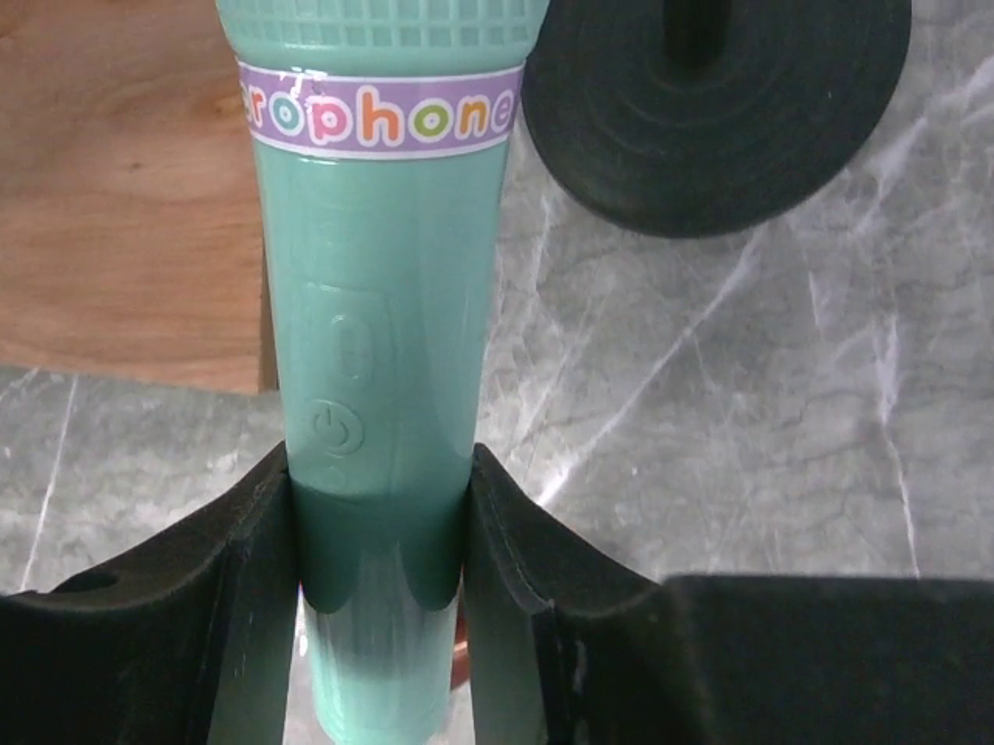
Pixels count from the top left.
[request] Relative to where the mint toy microphone tube at (x=385, y=295) is, is the mic stand at (x=712, y=110) closer to the lens or farther from it?
[reply] Farther
[request] Which way along the image's horizontal axis does the mic stand at (x=712, y=110) need to go to meet the wooden board at (x=100, y=233)? Reply with left or right.
[reply] Left
[request] Is the wooden board at (x=100, y=233) supposed to come closer to the camera or go farther from the camera to get to the mint toy microphone tube at (x=385, y=295)?
[reply] Closer
[request] Left or right: which way does the mint toy microphone tube at (x=385, y=295) travel to reach the wooden board at (x=100, y=233) in this shot?
[reply] Left
[request] To get the mic stand at (x=712, y=110) to the wooden board at (x=100, y=233), which way does it have to go in the frame: down or up?
[reply] Down
[request] When the mint toy microphone tube at (x=385, y=295) is moved to the mic stand at (x=712, y=110), is the motion up or down in the image?
[reply] Up
